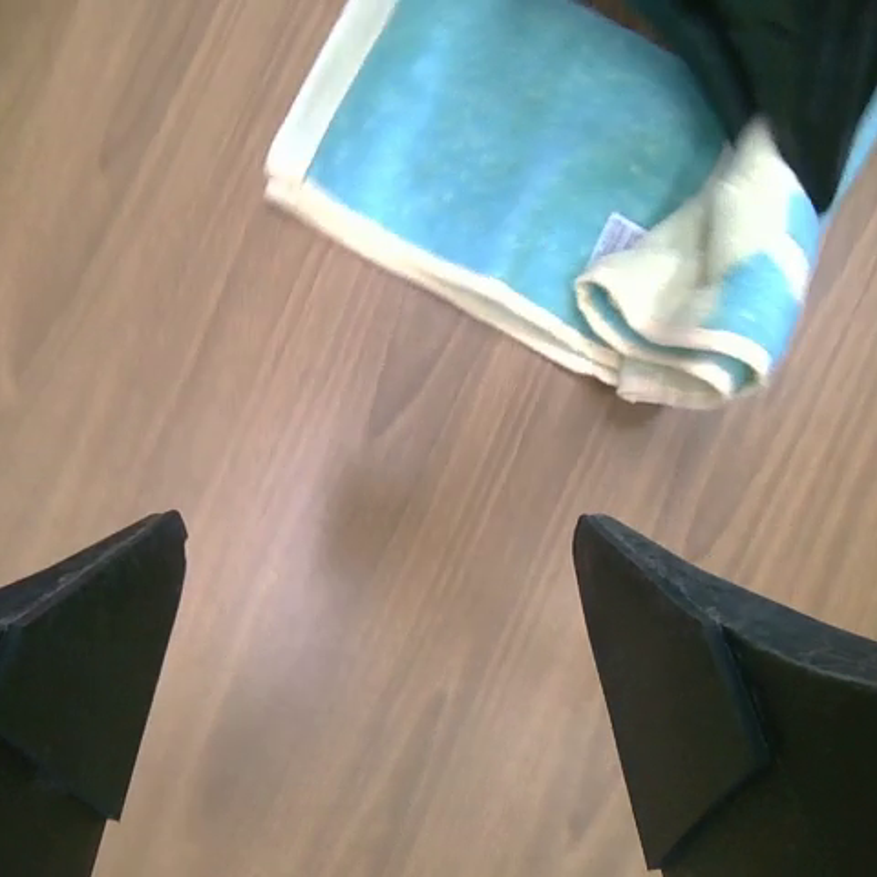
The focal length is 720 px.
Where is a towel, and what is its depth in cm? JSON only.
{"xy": [488, 147], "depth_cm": 28.6}
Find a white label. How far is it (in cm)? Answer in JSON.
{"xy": [618, 236], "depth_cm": 28.2}
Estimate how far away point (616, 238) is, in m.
0.28
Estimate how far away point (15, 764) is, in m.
0.09
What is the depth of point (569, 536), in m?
0.28
